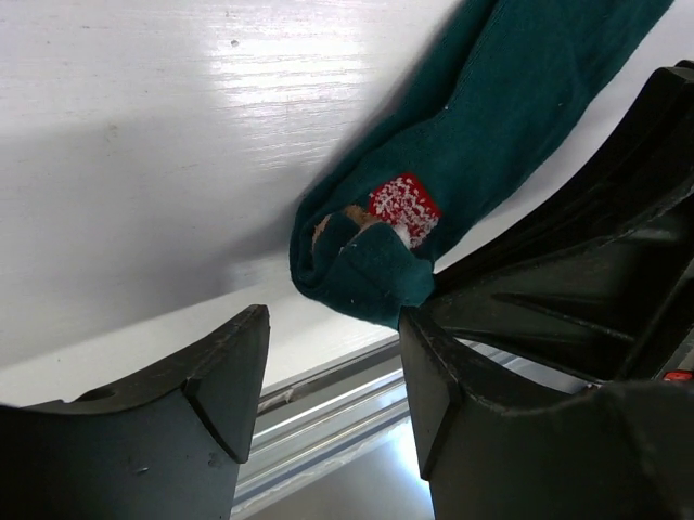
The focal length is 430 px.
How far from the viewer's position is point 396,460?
14.08 inches

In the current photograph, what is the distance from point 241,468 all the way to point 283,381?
0.230 feet

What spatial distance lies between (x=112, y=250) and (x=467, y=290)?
123 mm

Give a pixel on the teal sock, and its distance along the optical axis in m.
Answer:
(363, 271), 0.143 m

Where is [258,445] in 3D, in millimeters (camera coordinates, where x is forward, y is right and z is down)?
(238, -52, 101)

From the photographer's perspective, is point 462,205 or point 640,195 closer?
point 640,195

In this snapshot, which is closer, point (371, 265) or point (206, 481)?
point (206, 481)

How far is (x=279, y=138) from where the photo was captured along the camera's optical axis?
0.427ft

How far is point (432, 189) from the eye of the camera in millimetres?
158

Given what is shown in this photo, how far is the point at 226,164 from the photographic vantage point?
126mm

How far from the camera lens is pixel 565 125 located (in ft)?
0.59

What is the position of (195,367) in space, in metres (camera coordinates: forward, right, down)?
(0.090, -0.033, 0.022)

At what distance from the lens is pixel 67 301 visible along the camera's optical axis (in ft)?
0.41

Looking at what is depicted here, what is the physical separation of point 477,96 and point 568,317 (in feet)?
0.29

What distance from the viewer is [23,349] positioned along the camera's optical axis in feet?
0.42

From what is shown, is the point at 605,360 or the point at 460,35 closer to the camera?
the point at 460,35

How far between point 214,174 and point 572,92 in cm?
14.2

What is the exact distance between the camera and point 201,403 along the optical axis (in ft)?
0.28
